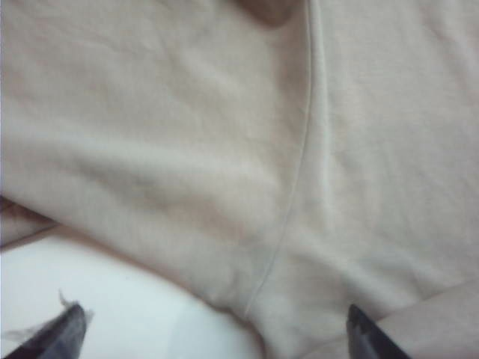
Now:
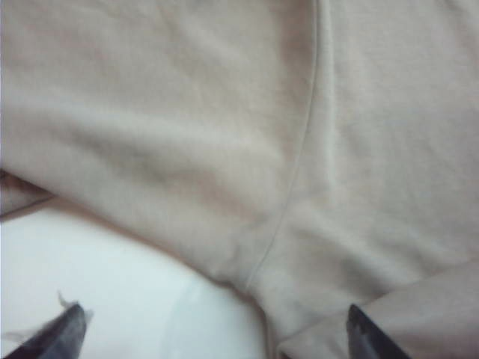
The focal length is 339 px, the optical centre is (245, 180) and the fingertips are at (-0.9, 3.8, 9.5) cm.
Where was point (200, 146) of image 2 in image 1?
[201, 174]
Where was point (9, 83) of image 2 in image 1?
[16, 115]
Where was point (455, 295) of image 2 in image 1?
[449, 319]
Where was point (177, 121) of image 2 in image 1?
[178, 150]
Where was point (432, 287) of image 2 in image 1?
[426, 310]
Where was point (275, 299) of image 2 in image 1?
[274, 324]
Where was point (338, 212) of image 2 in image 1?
[334, 237]
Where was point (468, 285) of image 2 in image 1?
[462, 308]
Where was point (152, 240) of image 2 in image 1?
[153, 267]
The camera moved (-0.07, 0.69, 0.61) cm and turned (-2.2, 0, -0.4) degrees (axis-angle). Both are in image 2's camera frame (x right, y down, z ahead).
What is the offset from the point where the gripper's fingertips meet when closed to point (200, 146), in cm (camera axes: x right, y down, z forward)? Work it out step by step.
Same point in image 1: (201, 174)
Lens distortion: small
Corrected for the turn = (201, 174) rotated by (2.2, 0, 0.4) degrees = (201, 161)
Disparity in y = 161 - 146 = 15 px
Pixels from centre = 161 - 180 = -19 px
Depth = (focal length * move down - pixels from centre * move ahead) / disparity = (339 * 0.69 - (-19) * 0.61) / 15 = (233.91 - (-11.59)) / 15 = 245.5 / 15 = 16.4 cm
Right of the camera = (x - centre x) * depth / focal length = (200 - 245) * 16.4 / 339 = -2.2 cm
Down from the camera = (y - centre y) * depth / focal length = (146 - 180) * 16.4 / 339 = -1.6 cm
Offset = (right, down, depth) - fingertips = (-2.2, -1.6, 16.4) - (-0.9, 3.8, 9.5) = (-1.3, -5.4, 6.9) cm
Is that point where the fingertips would close? no
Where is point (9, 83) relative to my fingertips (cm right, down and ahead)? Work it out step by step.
Same point in image 1: (16, 115)
Lens distortion: small
Corrected for the turn = (16, 115) rotated by (2.2, 0, 0.4) degrees = (15, 100)
Disparity in y = 100 - 83 = 17 px
Pixels from centre = 100 - 180 = -80 px
Depth = (focal length * move down - pixels from centre * move ahead) / disparity = (339 * 0.69 - (-80) * 0.61) / 17 = (233.91 - (-48.8)) / 17 = 282.71 / 17 = 16.6 cm
Right of the camera = (x - centre x) * depth / focal length = (9 - 245) * 16.6 / 339 = -11.6 cm
Down from the camera = (y - centre y) * depth / focal length = (83 - 180) * 16.6 / 339 = -4.7 cm
Offset = (right, down, depth) - fingertips = (-11.6, -4.7, 16.6) - (-0.9, 3.8, 9.5) = (-10.7, -8.5, 7.1) cm
Is that point where the fingertips would close? no
